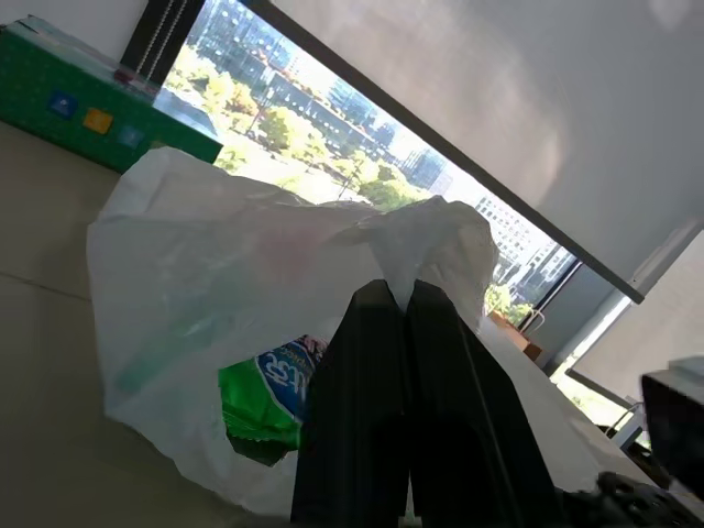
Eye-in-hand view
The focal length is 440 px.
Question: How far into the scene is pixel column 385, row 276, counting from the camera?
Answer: 91mm

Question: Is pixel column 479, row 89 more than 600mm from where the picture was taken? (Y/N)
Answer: Y

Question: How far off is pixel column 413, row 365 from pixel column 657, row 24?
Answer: 1193mm

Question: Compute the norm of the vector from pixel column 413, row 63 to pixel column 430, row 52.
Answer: 39mm

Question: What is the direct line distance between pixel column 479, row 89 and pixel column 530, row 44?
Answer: 133mm

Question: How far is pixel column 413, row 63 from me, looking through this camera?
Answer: 799mm

